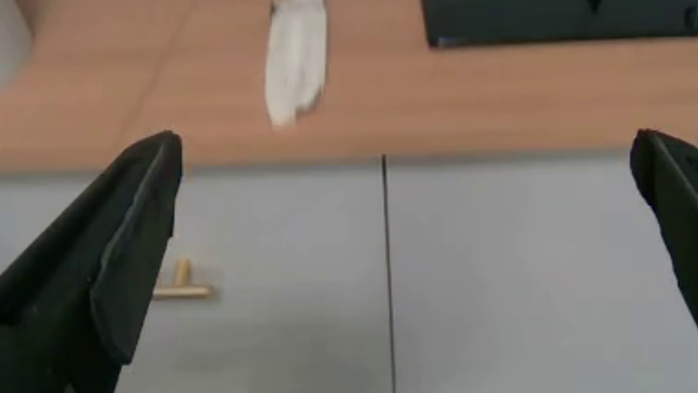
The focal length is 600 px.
In this photo, of point (691, 368) and point (414, 269), the one closer to the camera is point (414, 269).
distance from point (691, 368) to point (206, 6) is roughly 622 millimeters
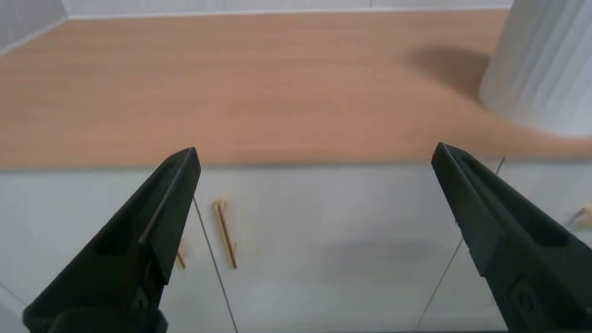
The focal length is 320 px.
In this photo, of point (207, 239) and point (375, 43), the one closer to the camera is point (207, 239).
distance from point (103, 18) to point (455, 306) is roughly 1100 millimeters
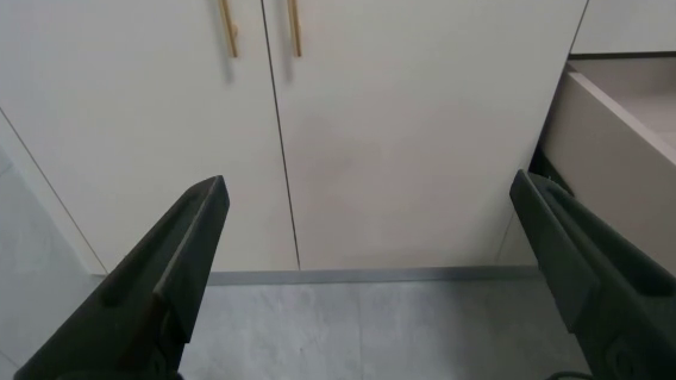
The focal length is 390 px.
distance from point (467, 168) to point (350, 325) is roughly 416 millimeters
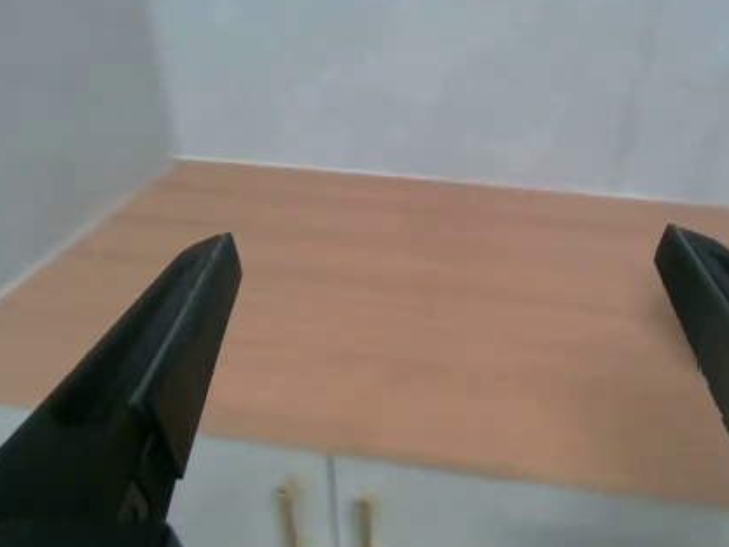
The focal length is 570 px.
distance from point (626, 490) to point (597, 484) is roughly 25 millimeters
